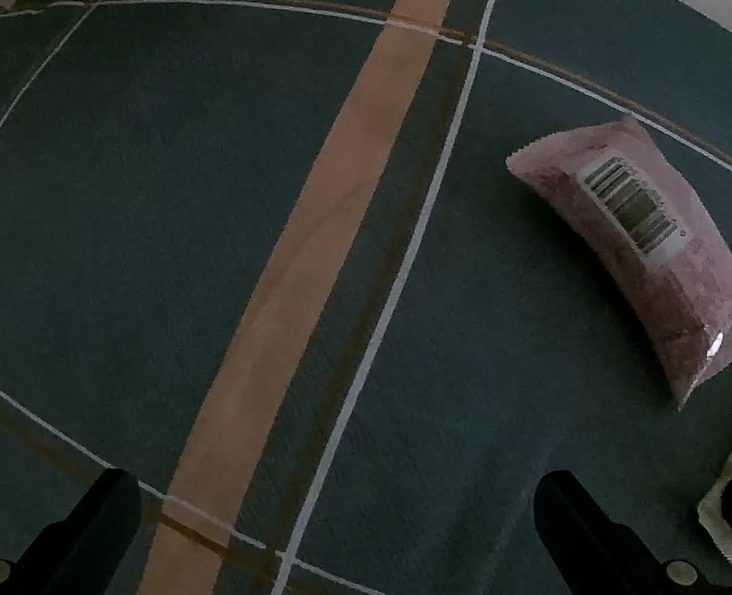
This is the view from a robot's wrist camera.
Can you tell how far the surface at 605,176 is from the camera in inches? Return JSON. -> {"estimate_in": 5.2}
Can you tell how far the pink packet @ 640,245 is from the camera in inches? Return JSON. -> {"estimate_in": 5.0}
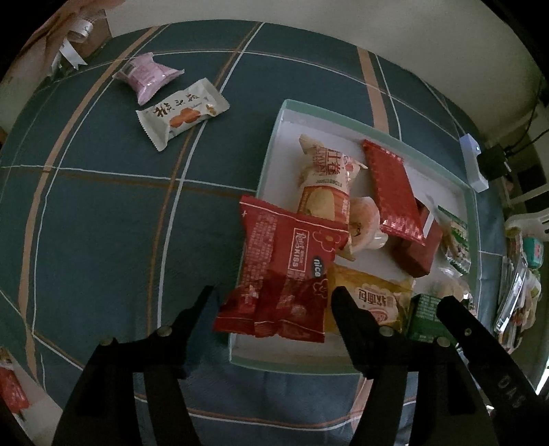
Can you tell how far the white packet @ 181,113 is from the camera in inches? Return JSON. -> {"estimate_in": 6.5}
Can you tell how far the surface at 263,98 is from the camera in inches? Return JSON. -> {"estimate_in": 7.9}
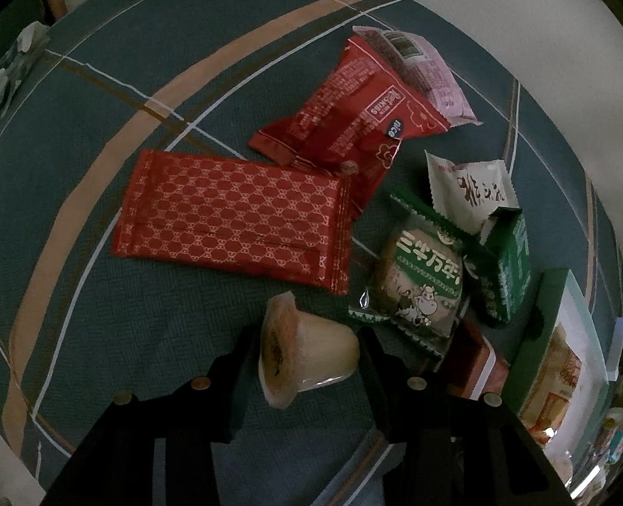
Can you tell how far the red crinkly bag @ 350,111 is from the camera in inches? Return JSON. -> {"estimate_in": 4.1}
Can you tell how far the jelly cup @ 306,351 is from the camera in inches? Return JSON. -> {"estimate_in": 3.6}
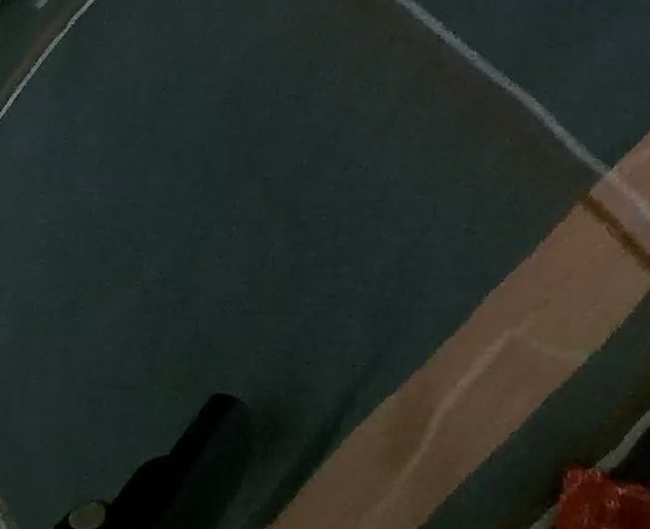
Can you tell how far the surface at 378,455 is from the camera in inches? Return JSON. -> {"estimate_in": 4.6}
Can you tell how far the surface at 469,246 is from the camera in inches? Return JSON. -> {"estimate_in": 4.7}
